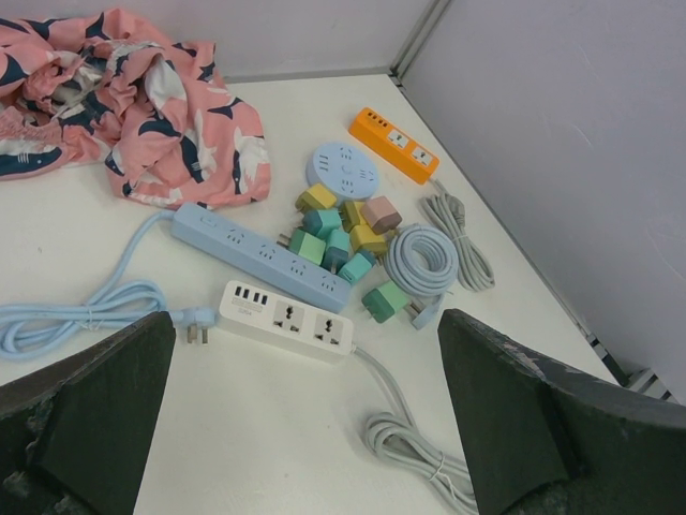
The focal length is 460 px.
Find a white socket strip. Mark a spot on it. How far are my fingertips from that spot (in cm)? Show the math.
Where the fingertips would meet: pixel (305, 317), depth ≈ 14.9 cm
White socket strip: pixel (262, 315), depth ≈ 51.5 cm
Ahead = object depth − fingertip depth = 51.5 − 14.9 = 36.6 cm
Right of the fingertips ≈ -5.3 cm
Down from the fingertips ≈ 4.4 cm
Distance = √(ahead² + right² + down²) = √(36.6² + (-5.3)² + 4.4²) = 37.2 cm
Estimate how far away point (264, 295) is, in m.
0.530
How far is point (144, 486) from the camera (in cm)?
41.7
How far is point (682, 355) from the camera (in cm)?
71.1
